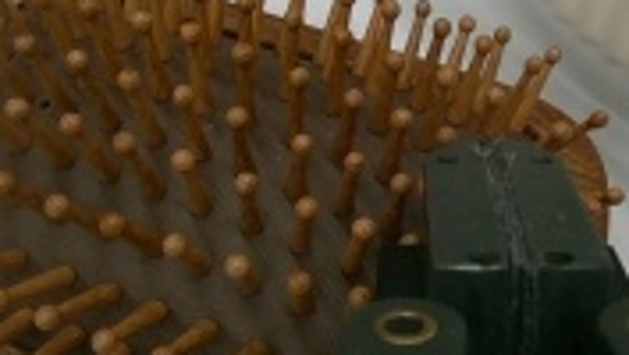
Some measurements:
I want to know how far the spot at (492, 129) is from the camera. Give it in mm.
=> I'd estimate 118 millimeters.
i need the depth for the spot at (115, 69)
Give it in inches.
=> It's about 4.9 inches away.
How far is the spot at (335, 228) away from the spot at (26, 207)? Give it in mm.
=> Just about 43 millimeters.
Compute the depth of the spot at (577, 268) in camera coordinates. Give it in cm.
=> Somewhere near 7.1 centimeters.
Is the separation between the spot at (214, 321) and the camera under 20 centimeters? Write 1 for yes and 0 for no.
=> 1
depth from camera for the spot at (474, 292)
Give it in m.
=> Depth: 0.073 meters.
